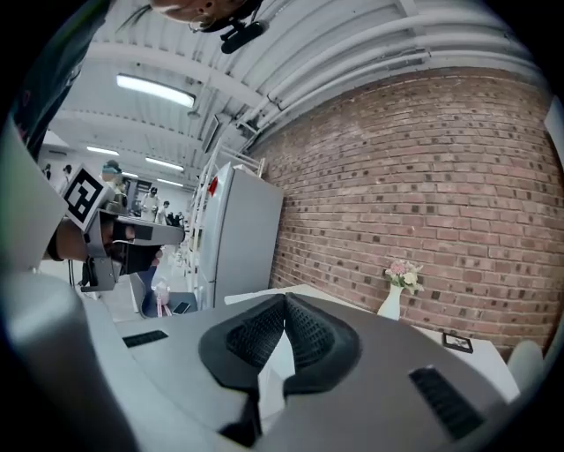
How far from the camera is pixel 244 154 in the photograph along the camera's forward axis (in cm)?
244.4

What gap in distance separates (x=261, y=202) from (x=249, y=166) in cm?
83.5

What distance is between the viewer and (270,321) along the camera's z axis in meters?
0.083

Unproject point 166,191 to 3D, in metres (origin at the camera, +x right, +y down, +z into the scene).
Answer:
(-4.114, -1.190, 3.668)

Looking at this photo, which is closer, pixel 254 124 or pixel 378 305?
pixel 378 305

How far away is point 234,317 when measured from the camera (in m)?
0.067

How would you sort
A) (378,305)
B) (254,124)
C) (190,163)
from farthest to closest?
1. (190,163)
2. (254,124)
3. (378,305)

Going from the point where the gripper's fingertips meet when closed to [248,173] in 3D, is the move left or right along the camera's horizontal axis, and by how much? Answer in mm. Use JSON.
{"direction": "left", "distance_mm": 291}

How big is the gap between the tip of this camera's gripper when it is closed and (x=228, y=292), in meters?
1.059

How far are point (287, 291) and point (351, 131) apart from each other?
4.295 ft

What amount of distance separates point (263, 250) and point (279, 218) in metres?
0.361

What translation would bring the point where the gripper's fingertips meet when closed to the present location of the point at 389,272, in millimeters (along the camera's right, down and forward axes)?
(459, 152, 376)

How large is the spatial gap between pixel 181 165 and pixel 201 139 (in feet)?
5.422

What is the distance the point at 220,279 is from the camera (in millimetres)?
896

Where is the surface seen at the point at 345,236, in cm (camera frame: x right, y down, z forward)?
(39.3, 7.0, 82.9)

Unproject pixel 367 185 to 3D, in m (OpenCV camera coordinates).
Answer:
(0.532, -0.257, 0.769)

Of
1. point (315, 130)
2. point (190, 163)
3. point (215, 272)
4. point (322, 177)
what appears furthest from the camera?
point (190, 163)

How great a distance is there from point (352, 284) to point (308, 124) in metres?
1.606

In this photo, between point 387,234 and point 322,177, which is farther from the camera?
point 322,177

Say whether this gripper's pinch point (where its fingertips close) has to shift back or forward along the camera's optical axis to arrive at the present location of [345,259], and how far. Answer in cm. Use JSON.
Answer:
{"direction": "forward", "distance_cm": 69.8}

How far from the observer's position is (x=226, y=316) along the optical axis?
0.067m

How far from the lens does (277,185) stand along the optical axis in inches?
58.32

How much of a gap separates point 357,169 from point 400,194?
340 mm

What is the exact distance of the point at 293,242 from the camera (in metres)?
1.154

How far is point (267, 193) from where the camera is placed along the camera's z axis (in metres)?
1.131

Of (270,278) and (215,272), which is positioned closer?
(215,272)

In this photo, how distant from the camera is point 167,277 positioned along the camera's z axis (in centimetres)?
183.4
